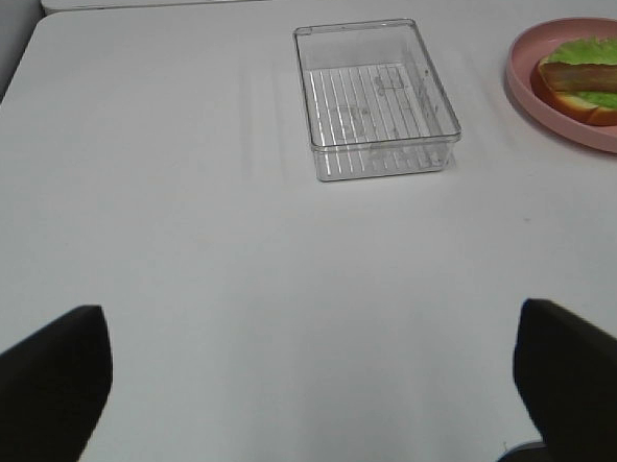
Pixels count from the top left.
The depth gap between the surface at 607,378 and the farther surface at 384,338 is 291 millimeters.
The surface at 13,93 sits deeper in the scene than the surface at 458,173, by 82 millimeters.
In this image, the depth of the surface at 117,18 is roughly 654 millimeters.
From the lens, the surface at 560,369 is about 104 millimeters away.
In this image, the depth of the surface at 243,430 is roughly 344 millimeters.
